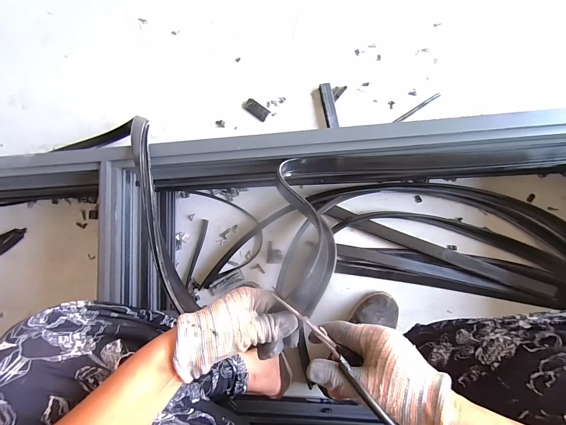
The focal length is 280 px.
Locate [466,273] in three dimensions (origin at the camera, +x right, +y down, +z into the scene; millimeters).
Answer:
(400, 133, 603)

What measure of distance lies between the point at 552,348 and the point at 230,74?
2.616ft

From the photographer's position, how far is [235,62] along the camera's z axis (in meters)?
0.741

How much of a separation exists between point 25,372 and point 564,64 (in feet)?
3.632

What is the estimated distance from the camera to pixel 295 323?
0.916ft

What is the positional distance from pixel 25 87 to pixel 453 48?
1.259 meters

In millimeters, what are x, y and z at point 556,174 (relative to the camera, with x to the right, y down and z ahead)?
(627, -86, 632)

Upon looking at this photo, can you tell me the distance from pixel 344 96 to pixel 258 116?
222 millimetres

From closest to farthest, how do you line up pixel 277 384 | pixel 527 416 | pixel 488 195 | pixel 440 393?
pixel 440 393
pixel 527 416
pixel 277 384
pixel 488 195

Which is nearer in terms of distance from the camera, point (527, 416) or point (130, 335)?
point (527, 416)

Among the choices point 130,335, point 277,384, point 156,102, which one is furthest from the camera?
point 156,102

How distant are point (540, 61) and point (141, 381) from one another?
972 millimetres

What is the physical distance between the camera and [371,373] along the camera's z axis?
0.256 m

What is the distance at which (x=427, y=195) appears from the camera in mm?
655

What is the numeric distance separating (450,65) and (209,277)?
2.584 ft

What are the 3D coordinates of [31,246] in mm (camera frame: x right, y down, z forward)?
(-705, 95, 774)

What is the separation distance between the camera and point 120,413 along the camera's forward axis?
9.37 inches

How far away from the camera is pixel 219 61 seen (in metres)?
0.746

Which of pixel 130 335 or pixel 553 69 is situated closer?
pixel 130 335

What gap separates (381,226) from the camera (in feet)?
2.123

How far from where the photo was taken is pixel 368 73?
2.294 feet

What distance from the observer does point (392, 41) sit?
70.1cm

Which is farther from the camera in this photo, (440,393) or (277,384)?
(277,384)
